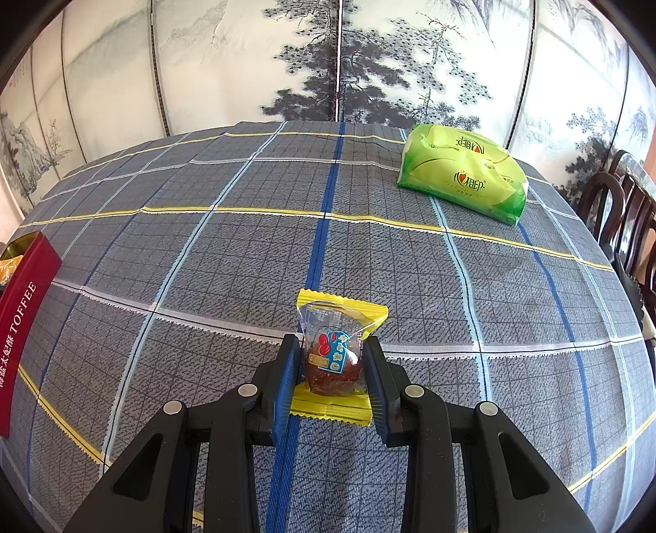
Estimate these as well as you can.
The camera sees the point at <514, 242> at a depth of 19.2 centimeters.
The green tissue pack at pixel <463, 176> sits 19.5 centimeters from the camera.
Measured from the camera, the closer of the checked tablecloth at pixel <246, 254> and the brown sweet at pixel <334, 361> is the brown sweet.
